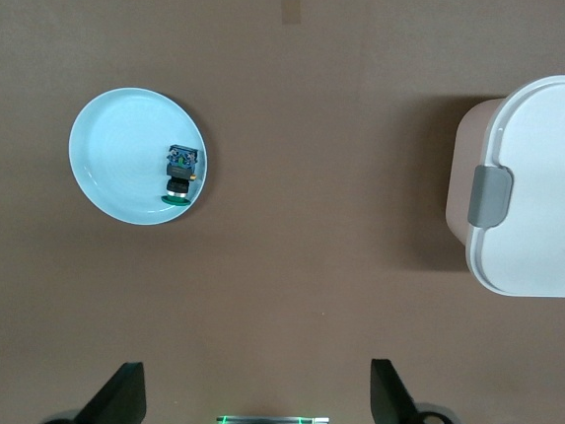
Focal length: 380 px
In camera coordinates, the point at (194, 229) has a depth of 56 cm.
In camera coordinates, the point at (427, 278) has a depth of 59 cm.
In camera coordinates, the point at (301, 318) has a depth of 61 cm.
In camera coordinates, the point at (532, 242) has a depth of 41 cm.
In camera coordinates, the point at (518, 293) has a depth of 43 cm.
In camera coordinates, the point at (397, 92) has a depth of 51 cm.
